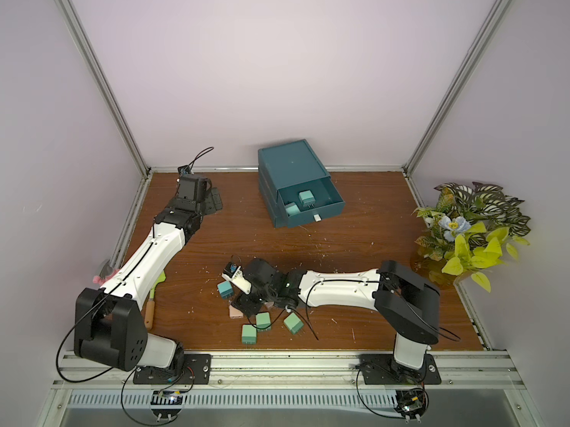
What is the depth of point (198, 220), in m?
0.641
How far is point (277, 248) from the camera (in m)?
0.990
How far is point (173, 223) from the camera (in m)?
0.583
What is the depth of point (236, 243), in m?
1.006
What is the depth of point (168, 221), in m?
0.596
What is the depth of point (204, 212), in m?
0.719
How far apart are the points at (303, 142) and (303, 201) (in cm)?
24.6
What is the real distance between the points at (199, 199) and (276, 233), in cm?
43.5
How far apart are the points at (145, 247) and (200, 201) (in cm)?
18.3
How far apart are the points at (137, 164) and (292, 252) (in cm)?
76.7
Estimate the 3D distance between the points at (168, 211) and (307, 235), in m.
0.570
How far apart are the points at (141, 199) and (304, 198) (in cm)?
69.2
